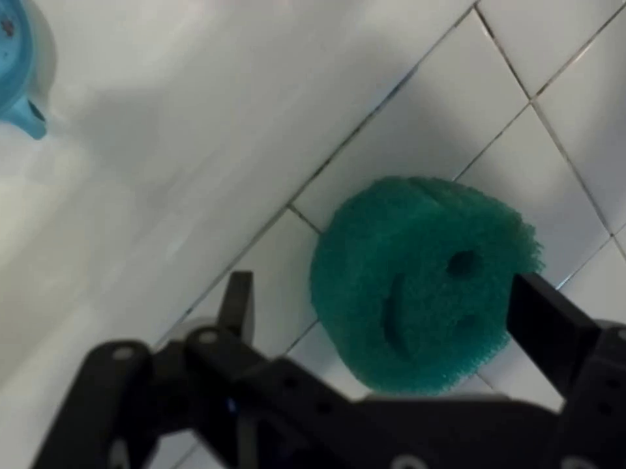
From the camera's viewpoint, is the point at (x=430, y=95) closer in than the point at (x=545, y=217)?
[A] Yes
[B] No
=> A
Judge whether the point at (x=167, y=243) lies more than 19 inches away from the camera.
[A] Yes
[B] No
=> B
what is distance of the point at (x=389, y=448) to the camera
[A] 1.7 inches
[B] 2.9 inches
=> B
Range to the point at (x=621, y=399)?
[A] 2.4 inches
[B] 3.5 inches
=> B
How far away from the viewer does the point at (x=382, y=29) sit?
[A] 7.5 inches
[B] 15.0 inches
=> A
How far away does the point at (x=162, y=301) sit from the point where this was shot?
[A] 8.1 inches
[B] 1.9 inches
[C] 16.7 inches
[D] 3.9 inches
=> A
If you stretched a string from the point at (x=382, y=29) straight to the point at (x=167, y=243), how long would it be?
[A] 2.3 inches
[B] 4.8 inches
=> B
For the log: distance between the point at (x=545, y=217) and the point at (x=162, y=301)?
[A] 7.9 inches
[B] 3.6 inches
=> A
